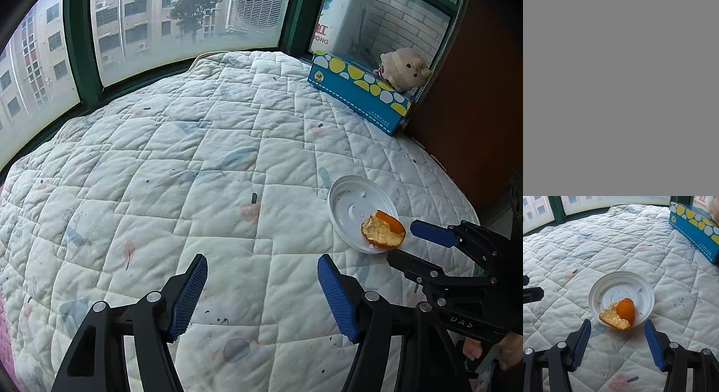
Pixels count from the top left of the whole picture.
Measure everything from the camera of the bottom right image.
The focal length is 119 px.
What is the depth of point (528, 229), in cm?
43.1
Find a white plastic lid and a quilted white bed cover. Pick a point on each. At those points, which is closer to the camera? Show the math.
White plastic lid: pixel (632, 290), depth ≈ 19.4 cm
Quilted white bed cover: pixel (597, 248), depth ≈ 27.4 cm
Compare the depths: 19.4 < 27.4
Closer: white plastic lid
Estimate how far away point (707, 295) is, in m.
0.173
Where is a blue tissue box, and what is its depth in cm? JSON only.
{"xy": [703, 232], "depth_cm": 20.5}
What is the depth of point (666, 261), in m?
0.230
